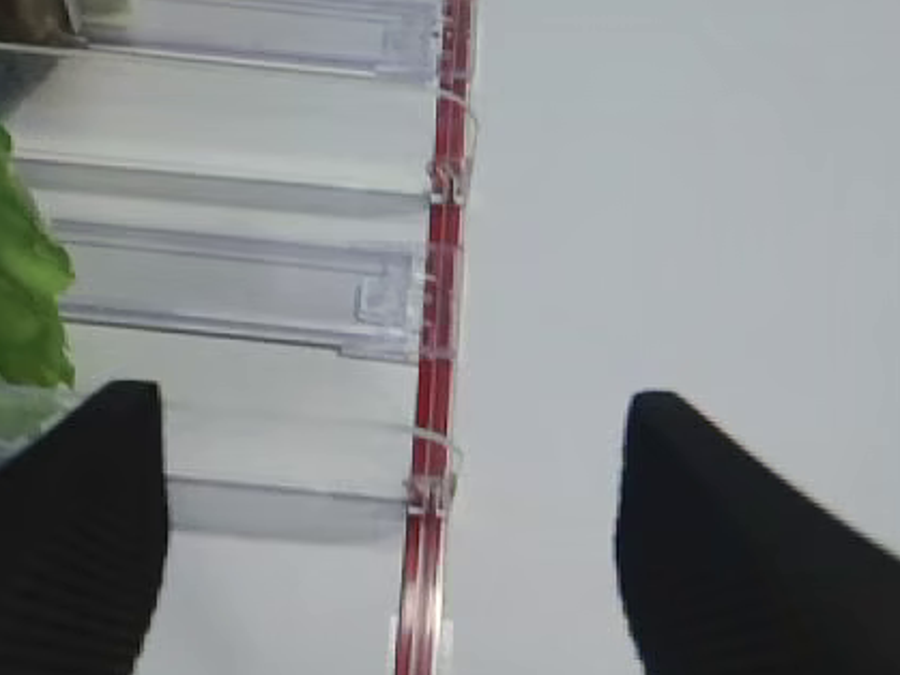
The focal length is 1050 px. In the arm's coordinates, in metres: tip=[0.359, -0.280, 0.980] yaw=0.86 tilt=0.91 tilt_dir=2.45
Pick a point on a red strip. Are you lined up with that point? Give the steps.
Red strip: pixel (424, 557)
Going straight down, the gripper lands at: (414, 669)
Gap right in the image ≈ 0.002 m
Gap up in the image ≈ 0.030 m
Image right, in the arm's axes = (cos(yaw), sin(yaw)) = (cos(0.86), sin(0.86)) = (0.652, 0.758)
Image up, in the arm's axes = (-sin(yaw), cos(yaw)) = (-0.758, 0.652)
Move = gap right · image right + gap up · image up = 0.002 · (0.652, 0.758) + 0.030 · (-0.758, 0.652) = (-0.021, 0.021) m
Target = tip + move = (0.359, -0.280) + (-0.021, 0.021) = (0.338, -0.259) m
Length of the move = √((-0.021)² + 0.021²) = 0.030 m
Lined up (within 0.02 m)? 0.030 ≥ 0.02, so no
